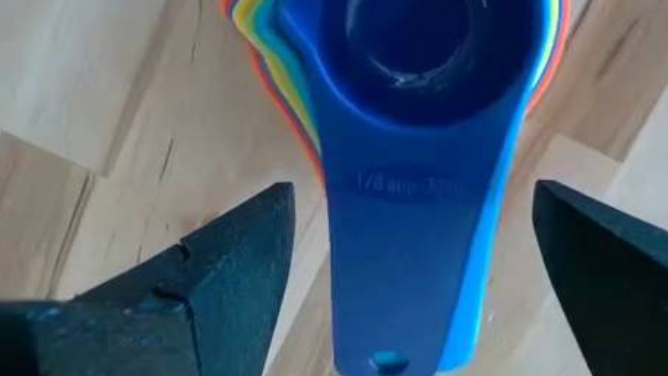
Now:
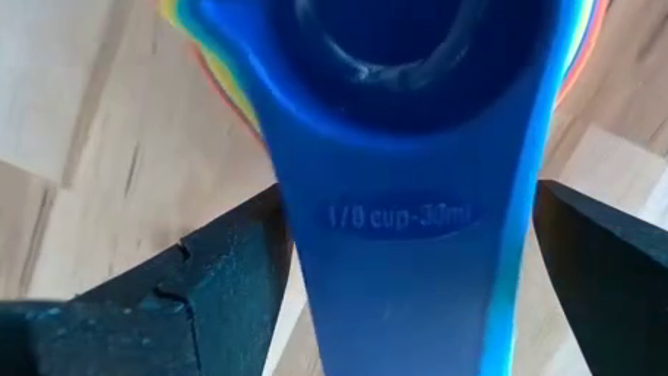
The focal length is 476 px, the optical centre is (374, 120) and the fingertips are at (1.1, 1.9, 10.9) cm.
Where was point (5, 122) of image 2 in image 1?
[54, 118]
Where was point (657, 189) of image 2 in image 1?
[612, 187]
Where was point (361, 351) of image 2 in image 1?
[370, 293]
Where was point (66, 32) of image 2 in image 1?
[117, 41]
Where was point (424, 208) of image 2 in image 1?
[428, 180]
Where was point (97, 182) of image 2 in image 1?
[134, 172]
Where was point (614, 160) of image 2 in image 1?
[577, 161]
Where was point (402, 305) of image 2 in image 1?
[403, 256]
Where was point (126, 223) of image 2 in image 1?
[157, 209]
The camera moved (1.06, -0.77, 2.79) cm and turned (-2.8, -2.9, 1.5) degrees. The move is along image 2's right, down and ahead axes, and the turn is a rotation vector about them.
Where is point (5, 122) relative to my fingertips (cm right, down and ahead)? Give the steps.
In image 1: (54, 118)
Lens distortion: small
Without the rotation = (54, 118) rotated by (2.8, 2.9, -1.5) degrees = (87, 103)
Shift in x = 87 - 5 = 82 px
Pixels from centre = 87 - 374 = -287 px
Depth = (focal length · move right - pixels from centre · move ahead) / shift = (476 · 1.06 - (-287) · 2.79) / 82 = (504.56 - (-800.73)) / 82 = 1305.29 / 82 = 15.9 cm
Right of the camera ≈ -12.5 cm
Down from the camera ≈ 0.1 cm
From the fingertips = (right, down, depth) - fingertips = (-12.5, 0.1, 15.9) - (1.1, 1.9, 10.9) = (-13.6, -1.8, 5.0) cm
Between the fingers? no
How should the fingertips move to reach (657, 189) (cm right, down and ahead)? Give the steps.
In image 1: (612, 187)
Lens distortion: small
Without the rotation = (612, 187) rotated by (2.8, 2.9, -1.5) degrees = (643, 158)
Shift in y = 158 - 189 = -31 px
Pixels from centre = 158 - 120 = 38 px
Depth = (focal length · move down - pixels from centre · move ahead) / shift = (476 · (-0.77) - 38 · 2.79) / (-31) = (-366.52 - 106.02) / (-31) = -472.54 / (-31) = 15.2 cm
Right of the camera = (x - centre x) · depth / focal length = (657 - 374) · 15.2 / 476 = 9.0 cm
Down from the camera = (y - centre y) · depth / focal length = (189 - 120) · 15.2 / 476 = 2.2 cm
From the fingertips = (right, down, depth) - fingertips = (9.0, 2.2, 15.2) - (1.1, 1.9, 10.9) = (7.9, 0.3, 4.3) cm
Between the fingers? no
